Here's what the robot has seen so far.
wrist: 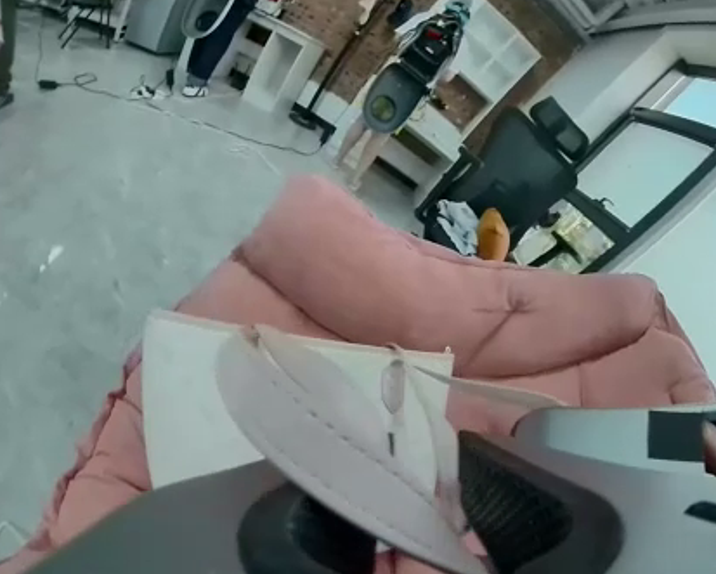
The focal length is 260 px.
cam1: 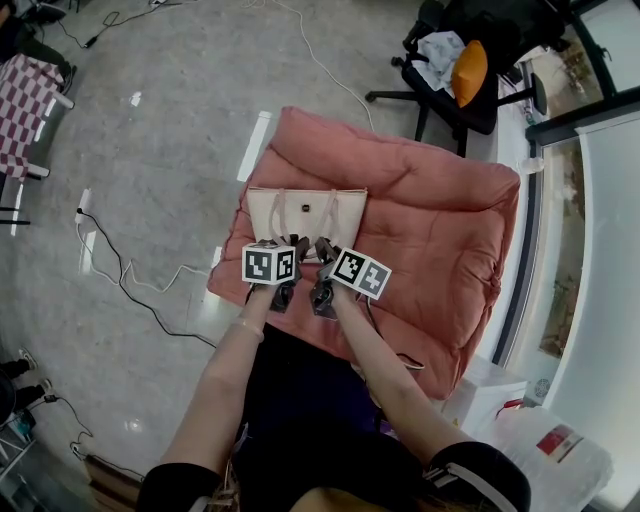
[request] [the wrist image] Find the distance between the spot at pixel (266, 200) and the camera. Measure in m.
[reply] Maybe 1.52 metres.
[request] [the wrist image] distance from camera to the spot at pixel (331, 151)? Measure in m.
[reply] 2.49 metres.
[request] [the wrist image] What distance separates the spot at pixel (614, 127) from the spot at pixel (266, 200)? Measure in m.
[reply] That's roughly 2.62 metres.
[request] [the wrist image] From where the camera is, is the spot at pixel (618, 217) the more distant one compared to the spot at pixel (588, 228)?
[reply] no
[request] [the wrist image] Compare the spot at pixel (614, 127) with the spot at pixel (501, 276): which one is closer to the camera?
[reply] The spot at pixel (501, 276) is closer.
